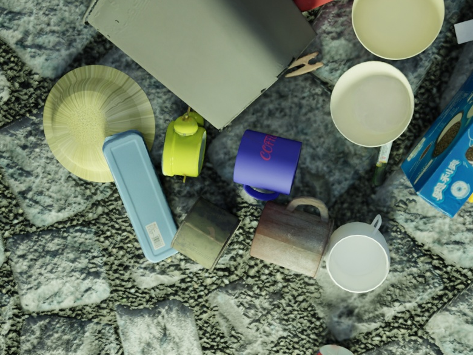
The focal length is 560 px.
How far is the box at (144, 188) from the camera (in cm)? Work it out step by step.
Edges: (118, 133), (166, 258)
Physical span ~ 20.7 cm
Span in pixels = sqrt((166 - 118)**2 + (258 - 133)**2) = 134 px
Distance = focal length * physical span / span in pixels = 560 * 20.7 / 134 = 86.5 cm
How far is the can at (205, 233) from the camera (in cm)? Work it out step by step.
Edges: (219, 207), (190, 258)
Physical span ~ 9.0 cm
Span in pixels = sqrt((219 - 190)**2 + (258 - 207)**2) = 59 px
Distance = focal length * physical span / span in pixels = 560 * 9.0 / 59 = 85.4 cm
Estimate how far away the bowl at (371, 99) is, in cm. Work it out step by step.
Edges: (371, 61), (371, 147)
Physical span ~ 12.1 cm
Span in pixels = 147 - 61 = 86 px
Distance = focal length * physical span / span in pixels = 560 * 12.1 / 86 = 78.8 cm
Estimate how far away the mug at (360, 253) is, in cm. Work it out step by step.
Edges: (356, 221), (356, 293)
Physical span ~ 10.6 cm
Span in pixels = 293 - 221 = 72 px
Distance = focal length * physical span / span in pixels = 560 * 10.6 / 72 = 82.4 cm
